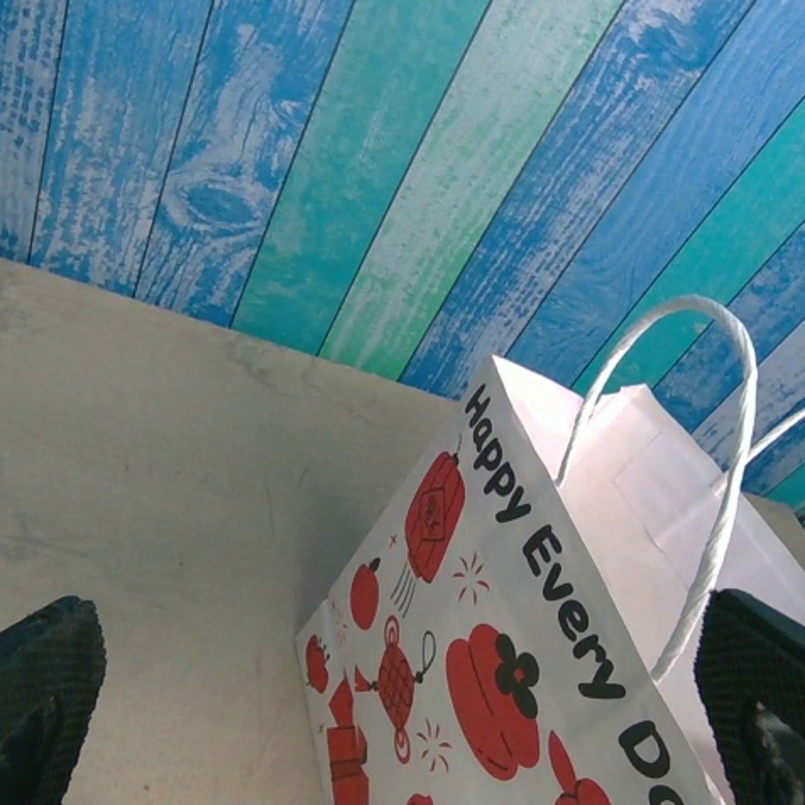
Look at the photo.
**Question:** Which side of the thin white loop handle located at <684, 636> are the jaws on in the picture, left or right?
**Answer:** left

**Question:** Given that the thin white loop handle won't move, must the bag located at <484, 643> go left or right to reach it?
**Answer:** right

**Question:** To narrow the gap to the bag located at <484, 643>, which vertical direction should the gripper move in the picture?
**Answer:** down

